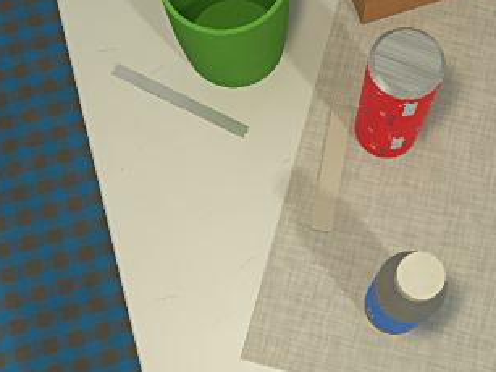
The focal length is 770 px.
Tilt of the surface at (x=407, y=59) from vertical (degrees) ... 90
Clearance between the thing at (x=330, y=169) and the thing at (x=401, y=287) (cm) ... 5.3
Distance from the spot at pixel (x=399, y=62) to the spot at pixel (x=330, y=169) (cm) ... 14.1
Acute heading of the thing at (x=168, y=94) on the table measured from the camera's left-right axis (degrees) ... 28
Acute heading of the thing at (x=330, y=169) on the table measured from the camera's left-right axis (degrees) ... 79
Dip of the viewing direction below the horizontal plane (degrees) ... 73
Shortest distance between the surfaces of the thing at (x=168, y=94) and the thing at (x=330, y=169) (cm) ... 6.6
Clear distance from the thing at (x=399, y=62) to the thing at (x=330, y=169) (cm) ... 0.4
